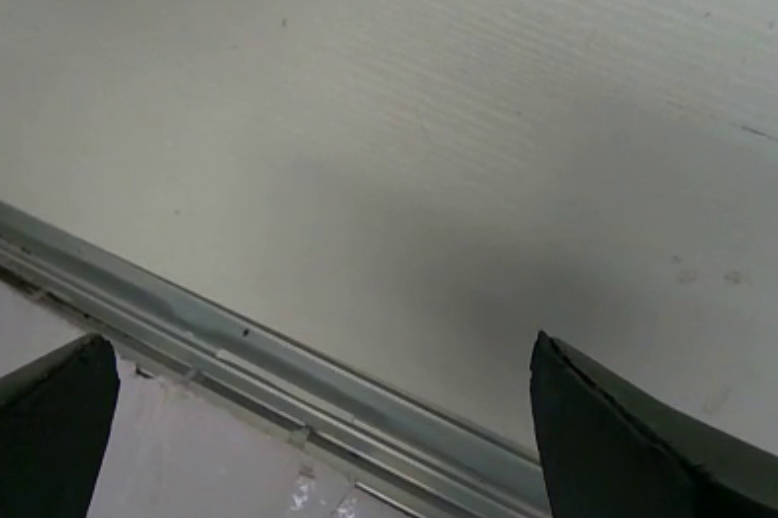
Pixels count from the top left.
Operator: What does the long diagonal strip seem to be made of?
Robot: Metal, by the look of it
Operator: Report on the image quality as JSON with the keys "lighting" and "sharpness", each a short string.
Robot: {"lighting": "dim and uneven, with a soft shadow on the pale surface", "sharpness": "slightly soft"}
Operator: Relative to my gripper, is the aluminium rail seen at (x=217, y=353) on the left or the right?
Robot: Left.
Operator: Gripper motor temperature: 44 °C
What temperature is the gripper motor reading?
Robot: 44 °C
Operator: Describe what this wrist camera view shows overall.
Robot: A pale, mostly bare surface with a few small marks fills most of the view. A grey rail or track runs diagonally across the lower left, with a paler, shiny area beyond it. Two dark gripper fingers reach in from the bottom corners, and nothing is held between them.
